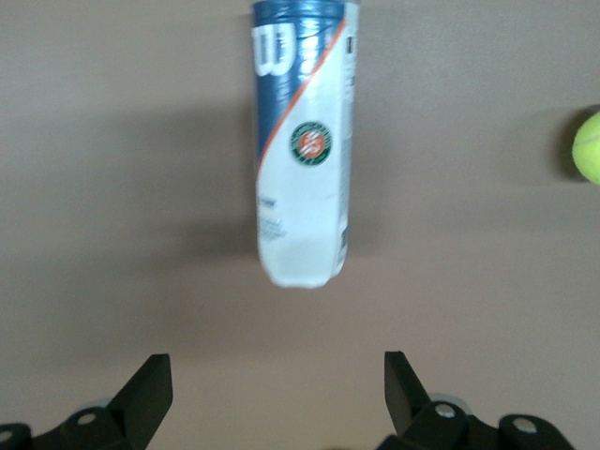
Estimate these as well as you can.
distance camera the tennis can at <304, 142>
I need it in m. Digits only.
0.253
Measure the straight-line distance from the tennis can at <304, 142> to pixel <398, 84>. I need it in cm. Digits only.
11.1
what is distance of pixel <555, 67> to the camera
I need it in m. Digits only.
0.294
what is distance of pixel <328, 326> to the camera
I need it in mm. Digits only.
388
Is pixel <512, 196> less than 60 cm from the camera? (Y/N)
Y
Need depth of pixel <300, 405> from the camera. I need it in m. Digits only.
0.428
